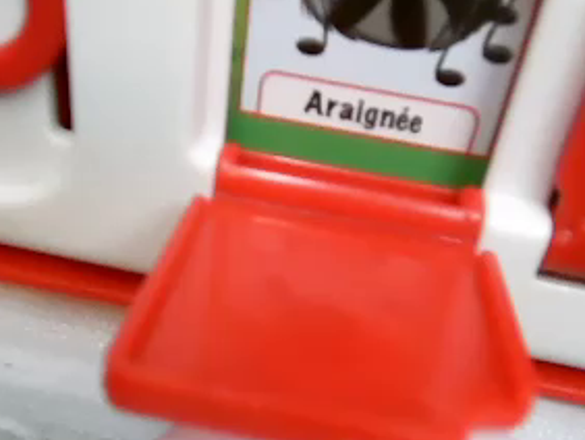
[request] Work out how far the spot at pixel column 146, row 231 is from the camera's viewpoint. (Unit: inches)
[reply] 3.0 in
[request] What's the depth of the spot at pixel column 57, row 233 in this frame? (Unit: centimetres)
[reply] 7.8 cm
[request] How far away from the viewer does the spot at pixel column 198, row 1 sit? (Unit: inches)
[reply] 2.5 in
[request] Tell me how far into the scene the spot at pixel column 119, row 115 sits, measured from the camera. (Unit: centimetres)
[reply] 7.0 cm
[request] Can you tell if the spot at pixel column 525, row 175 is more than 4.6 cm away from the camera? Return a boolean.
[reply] True
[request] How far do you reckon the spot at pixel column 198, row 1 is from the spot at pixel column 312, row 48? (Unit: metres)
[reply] 0.012 m
